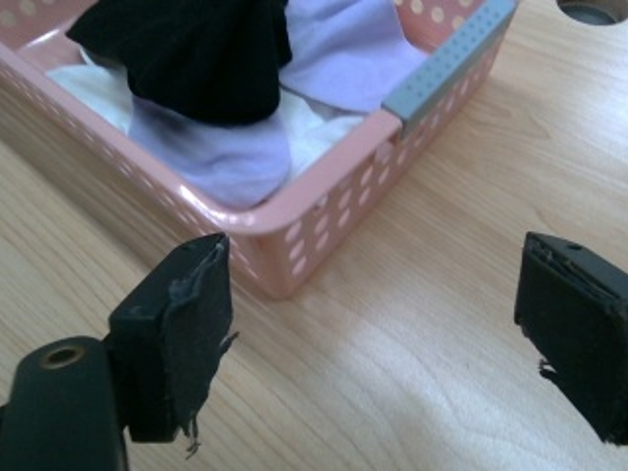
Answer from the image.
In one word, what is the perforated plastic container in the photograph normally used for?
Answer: Storage
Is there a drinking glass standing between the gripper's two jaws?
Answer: No, there is not.
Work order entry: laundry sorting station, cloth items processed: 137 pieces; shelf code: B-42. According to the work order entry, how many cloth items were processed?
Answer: 137 pieces
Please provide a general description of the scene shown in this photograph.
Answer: A perforated pink basket with a grey section on its rim rests on a light wood-grain surface and holds black, lavender and white fabric items. The dark, worn jaws of a gripper are visible at the lower left and right edges of the view.
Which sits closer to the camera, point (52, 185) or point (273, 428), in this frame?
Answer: point (273, 428)
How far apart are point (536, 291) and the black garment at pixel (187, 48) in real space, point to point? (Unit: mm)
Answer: 215 millimetres
